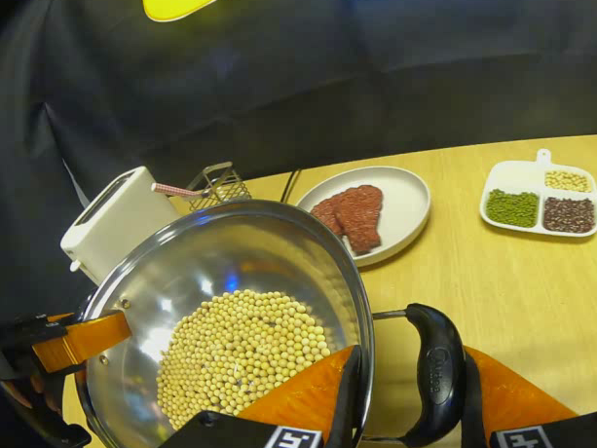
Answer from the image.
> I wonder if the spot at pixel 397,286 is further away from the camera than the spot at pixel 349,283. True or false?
true
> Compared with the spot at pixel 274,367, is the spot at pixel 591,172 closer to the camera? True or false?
false
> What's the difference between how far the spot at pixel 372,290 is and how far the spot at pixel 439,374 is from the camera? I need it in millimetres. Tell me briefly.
Estimated 262 mm.
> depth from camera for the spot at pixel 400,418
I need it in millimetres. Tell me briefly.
Roughly 207 mm from the viewpoint.
